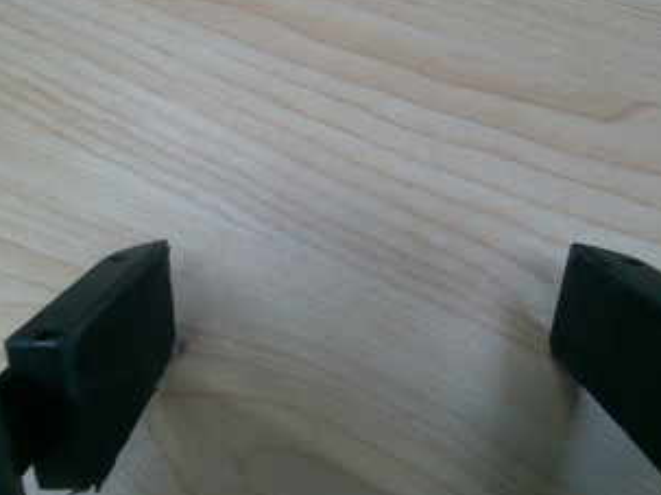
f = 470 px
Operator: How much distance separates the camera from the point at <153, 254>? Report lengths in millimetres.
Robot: Relative to the camera, the point at <153, 254> sits at a depth of 84 millimetres.
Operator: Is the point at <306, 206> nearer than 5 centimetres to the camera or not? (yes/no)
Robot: No.
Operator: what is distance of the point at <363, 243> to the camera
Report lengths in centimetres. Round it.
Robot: From the lens, the point at <363, 243> is about 11 centimetres away.
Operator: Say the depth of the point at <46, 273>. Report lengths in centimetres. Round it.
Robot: The point at <46, 273> lies at roughly 11 centimetres from the camera.
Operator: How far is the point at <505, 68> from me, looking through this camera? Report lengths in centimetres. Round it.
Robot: The range from the camera to the point at <505, 68> is 14 centimetres.
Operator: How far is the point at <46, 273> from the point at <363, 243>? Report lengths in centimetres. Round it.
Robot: distance from the point at <46, 273> to the point at <363, 243> is roughly 7 centimetres
